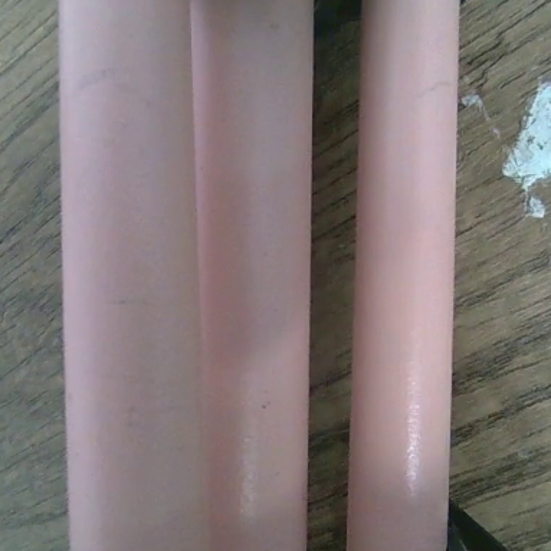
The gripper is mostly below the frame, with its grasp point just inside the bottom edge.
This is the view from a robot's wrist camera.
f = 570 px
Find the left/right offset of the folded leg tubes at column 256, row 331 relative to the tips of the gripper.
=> Roughly 0.5 cm to the left.
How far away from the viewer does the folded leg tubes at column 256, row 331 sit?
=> It's roughly 7.4 cm from the lens.
